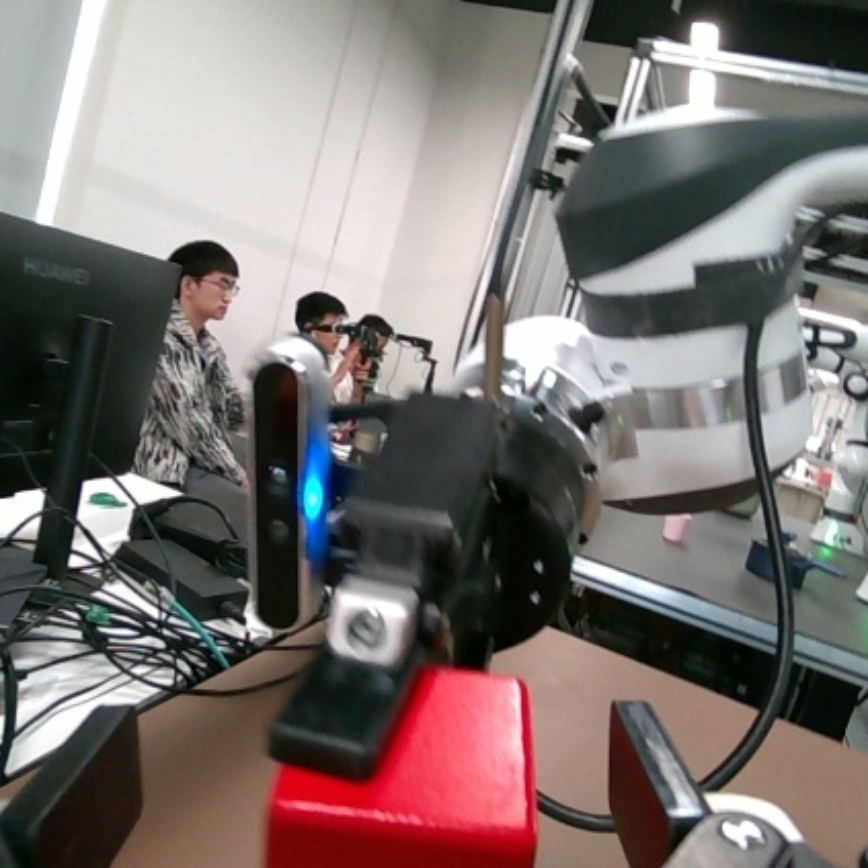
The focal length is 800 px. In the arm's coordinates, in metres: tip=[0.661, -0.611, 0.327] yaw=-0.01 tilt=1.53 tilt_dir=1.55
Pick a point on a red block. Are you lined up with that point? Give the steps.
Red block: pixel (440, 823)
Spot straight below the gripper: (365, 752)
Offset right in the image: about 0.017 m
Offset up in the image: about -0.010 m
Image right, in the arm's axes = (cos(yaw), sin(yaw)) = (cos(-0.01), sin(-0.01)) = (1.000, -0.010)
Image up, in the arm's axes = (-sin(yaw), cos(yaw)) = (0.010, 1.000)
Move = offset right * image right + offset up * image up = 0.017 * (1.000, -0.010) + (-0.010) * (0.010, 1.000) = (0.017, -0.010) m
Target = tip + move = (0.661, -0.611) + (0.017, -0.010) = (0.678, -0.621) m
Length of the move = sqrt(0.017^2 + (-0.010)^2) = 0.01972 m
Lined up (within 0.02 m)? 0.01972 < 0.02, so yes
